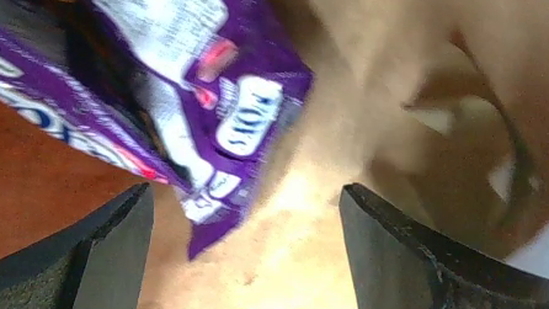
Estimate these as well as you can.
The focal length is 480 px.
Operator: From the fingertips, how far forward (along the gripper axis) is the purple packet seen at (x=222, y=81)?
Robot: 40 mm from the fingertips.
